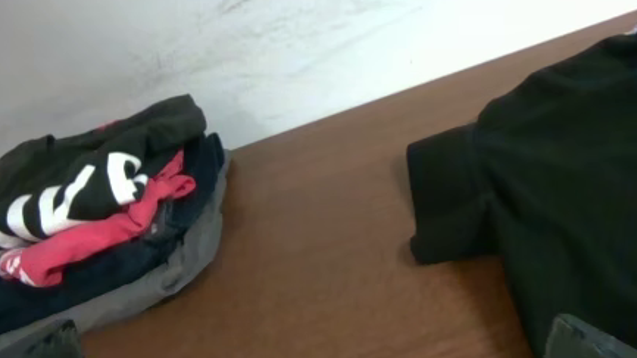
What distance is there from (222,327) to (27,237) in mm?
189

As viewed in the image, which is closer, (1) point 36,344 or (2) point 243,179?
(1) point 36,344

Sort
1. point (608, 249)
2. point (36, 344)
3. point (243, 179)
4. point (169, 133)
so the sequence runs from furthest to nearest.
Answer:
1. point (243, 179)
2. point (169, 133)
3. point (608, 249)
4. point (36, 344)

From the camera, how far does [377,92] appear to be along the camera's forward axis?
627 mm

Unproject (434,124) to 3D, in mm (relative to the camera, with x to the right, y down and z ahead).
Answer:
(126, -59, 520)

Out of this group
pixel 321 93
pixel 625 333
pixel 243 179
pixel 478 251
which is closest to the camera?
pixel 625 333

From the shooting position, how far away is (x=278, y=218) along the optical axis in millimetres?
466

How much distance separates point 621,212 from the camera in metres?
0.318

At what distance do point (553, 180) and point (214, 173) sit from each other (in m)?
0.322

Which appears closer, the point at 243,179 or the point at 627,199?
the point at 627,199

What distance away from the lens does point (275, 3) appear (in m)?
0.564

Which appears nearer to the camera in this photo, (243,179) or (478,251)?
(478,251)

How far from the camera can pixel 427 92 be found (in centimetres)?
59.7

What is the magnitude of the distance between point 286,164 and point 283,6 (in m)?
0.188

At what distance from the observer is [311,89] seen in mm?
617

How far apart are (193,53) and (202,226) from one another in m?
0.248

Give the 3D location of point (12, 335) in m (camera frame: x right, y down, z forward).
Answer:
(-0.265, 0.135, 0.411)

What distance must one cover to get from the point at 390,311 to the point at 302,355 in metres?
0.066

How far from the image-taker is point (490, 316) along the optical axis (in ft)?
0.965

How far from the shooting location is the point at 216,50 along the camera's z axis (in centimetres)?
58.5

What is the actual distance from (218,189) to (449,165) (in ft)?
0.768

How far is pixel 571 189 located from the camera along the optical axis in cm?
34.7

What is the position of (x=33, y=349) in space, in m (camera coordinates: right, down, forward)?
(-0.048, 0.028, 0.079)
